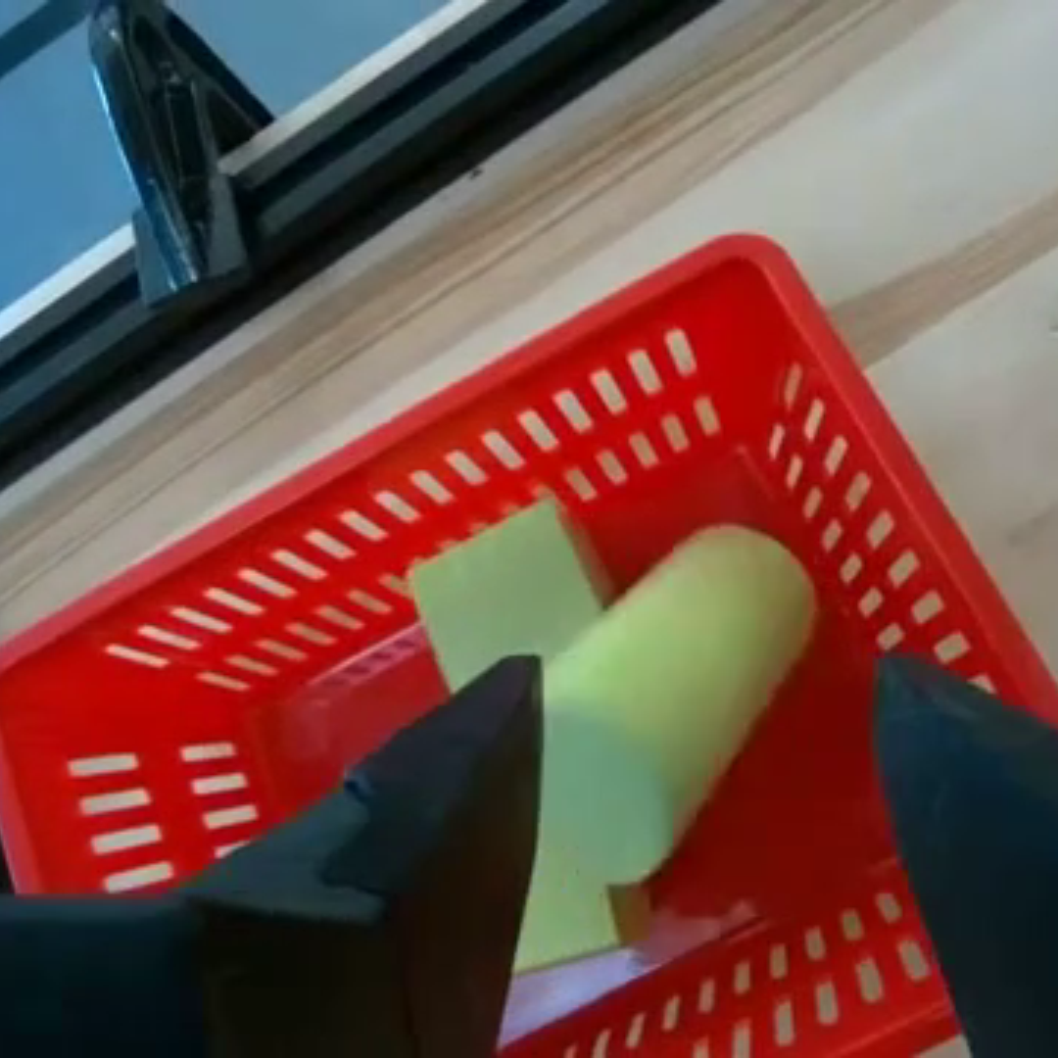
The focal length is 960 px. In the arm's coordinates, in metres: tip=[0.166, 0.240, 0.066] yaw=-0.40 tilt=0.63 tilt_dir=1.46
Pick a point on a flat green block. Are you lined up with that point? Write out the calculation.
Flat green block: at (495, 589)
Spot straight below the gripper: (757, 726)
Gap right in the image: about -0.045 m
Gap up in the image: about 0.025 m
Image right, in the arm's axes = (cos(yaw), sin(yaw)) = (cos(-0.40), sin(-0.40)) = (0.921, -0.389)
Image up, in the arm's axes = (-sin(yaw), cos(yaw)) = (0.389, 0.921)
Move = gap right * image right + gap up * image up = -0.045 * (0.921, -0.389) + 0.025 * (0.389, 0.921) = (-0.032, 0.041) m
Target = tip + move = (0.166, 0.240) + (-0.032, 0.041) = (0.134, 0.281) m
Length of the move = sqrt((-0.032)^2 + 0.041^2) = 0.052 m
Lined up (within 0.02 m)? 0.052 >= 0.02, so no
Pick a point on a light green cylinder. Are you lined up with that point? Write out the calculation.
Light green cylinder: at (671, 692)
Spot straight below the gripper: (757, 726)
Gap right in the image: about -0.012 m
Gap up in the image: about 0.005 m
Image right, in the arm's axes = (cos(yaw), sin(yaw)) = (cos(-0.40), sin(-0.40)) = (0.921, -0.389)
Image up, in the arm's axes = (-sin(yaw), cos(yaw)) = (0.389, 0.921)
Move = gap right * image right + gap up * image up = -0.012 * (0.921, -0.389) + 0.005 * (0.389, 0.921) = (-0.009, 0.009) m
Target = tip + move = (0.166, 0.240) + (-0.009, 0.009) = (0.157, 0.249) m
Length of the move = sqrt((-0.009)^2 + 0.009^2) = 0.013 m
Lined up (within 0.02 m)? 0.013 < 0.02, so yes
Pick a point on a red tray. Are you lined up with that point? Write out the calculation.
Red tray: at (216, 636)
Spot straight below the gripper: (757, 726)
Gap right in the image: about -0.102 m
Gap up in the image: about 0.019 m
Image right, in the arm's axes = (cos(yaw), sin(yaw)) = (cos(-0.40), sin(-0.40)) = (0.921, -0.389)
Image up, in the arm's axes = (-sin(yaw), cos(yaw)) = (0.389, 0.921)
Move = gap right * image right + gap up * image up = -0.102 * (0.921, -0.389) + 0.019 * (0.389, 0.921) = (-0.087, 0.057) m
Target = tip + move = (0.166, 0.240) + (-0.087, 0.057) = (0.079, 0.297) m
Length of the move = sqrt((-0.087)^2 + 0.057^2) = 0.104 m
Lined up (within 0.02 m)? 0.104 >= 0.02, so no
